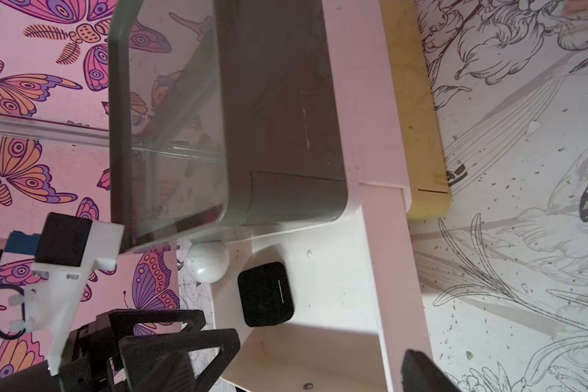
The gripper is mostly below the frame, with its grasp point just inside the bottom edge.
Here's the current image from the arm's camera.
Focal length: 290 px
> How far left/right must the TCP travel to sit in line with the black brooch box at 265,294?
left 1.2in
> how far till the fingertips are even with the black brooch box at 265,294
6.0in
